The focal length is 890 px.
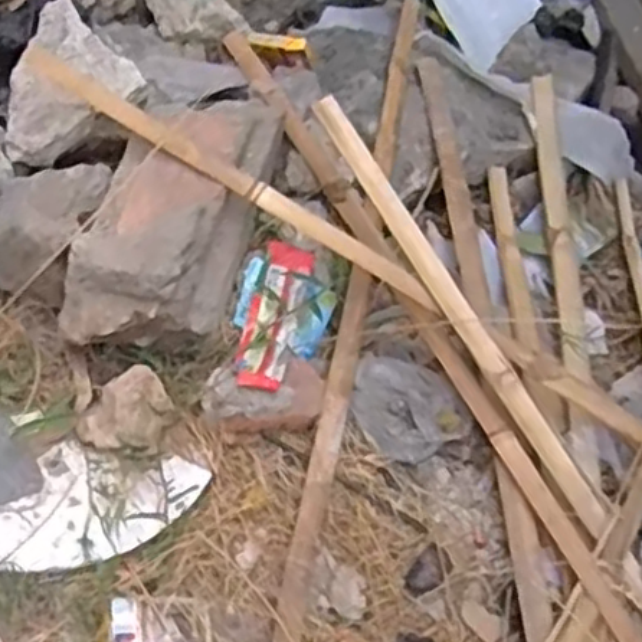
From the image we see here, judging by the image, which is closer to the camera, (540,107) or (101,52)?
(101,52)

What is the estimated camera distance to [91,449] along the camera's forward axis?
2.885 feet

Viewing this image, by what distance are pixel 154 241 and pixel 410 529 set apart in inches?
14.93

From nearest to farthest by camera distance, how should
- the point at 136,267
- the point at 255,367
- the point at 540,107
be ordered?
the point at 136,267 → the point at 255,367 → the point at 540,107

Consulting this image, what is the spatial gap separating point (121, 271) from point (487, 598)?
18.33 inches

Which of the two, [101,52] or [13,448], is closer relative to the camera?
[13,448]

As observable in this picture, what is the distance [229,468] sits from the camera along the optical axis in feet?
2.917

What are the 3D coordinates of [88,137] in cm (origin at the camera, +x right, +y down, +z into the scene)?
(-27.7, -21.8, 103.7)

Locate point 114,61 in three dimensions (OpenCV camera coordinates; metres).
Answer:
(-0.234, -0.294, 0.993)

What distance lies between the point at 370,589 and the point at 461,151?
1.841ft

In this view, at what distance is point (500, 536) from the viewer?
92.2 cm

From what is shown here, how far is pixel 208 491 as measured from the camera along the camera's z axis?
87.1 cm

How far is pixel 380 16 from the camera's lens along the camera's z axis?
126.8 cm

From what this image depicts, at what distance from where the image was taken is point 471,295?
1.051 metres

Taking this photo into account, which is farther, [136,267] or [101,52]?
[101,52]

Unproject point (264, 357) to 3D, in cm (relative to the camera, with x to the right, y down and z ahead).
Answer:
(-6.2, 3.9, 94.1)

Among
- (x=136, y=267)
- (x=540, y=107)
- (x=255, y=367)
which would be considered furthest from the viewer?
(x=540, y=107)

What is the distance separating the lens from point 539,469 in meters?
0.929

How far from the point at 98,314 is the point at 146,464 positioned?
0.156m

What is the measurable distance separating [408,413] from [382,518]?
4.95 inches

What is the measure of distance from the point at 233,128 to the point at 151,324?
238 millimetres

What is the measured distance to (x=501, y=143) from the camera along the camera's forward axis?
3.912ft

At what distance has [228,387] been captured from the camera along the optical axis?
0.904 meters
